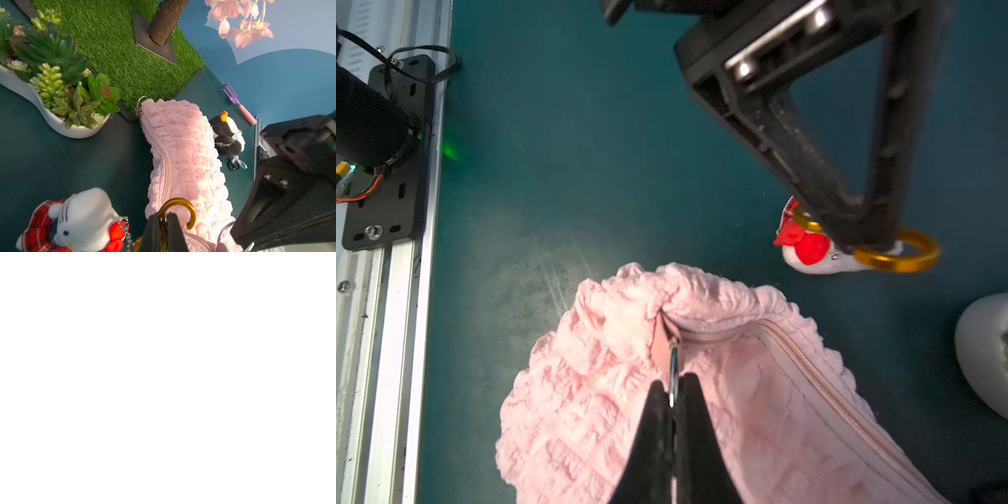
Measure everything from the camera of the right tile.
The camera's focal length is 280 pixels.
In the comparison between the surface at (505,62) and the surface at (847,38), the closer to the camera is the surface at (847,38).
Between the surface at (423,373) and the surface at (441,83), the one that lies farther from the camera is the surface at (441,83).
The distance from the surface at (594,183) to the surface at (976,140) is 32.6 centimetres.
